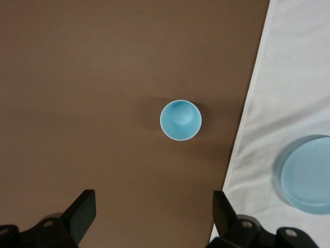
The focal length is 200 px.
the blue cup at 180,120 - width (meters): 0.08
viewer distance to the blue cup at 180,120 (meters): 0.44
